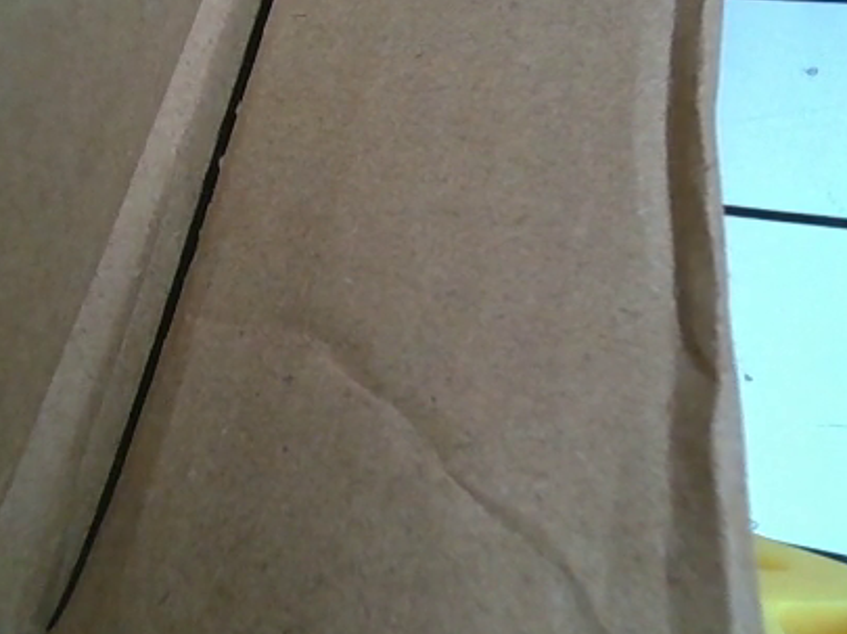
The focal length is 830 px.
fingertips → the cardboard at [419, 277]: 4.2 centimeters.
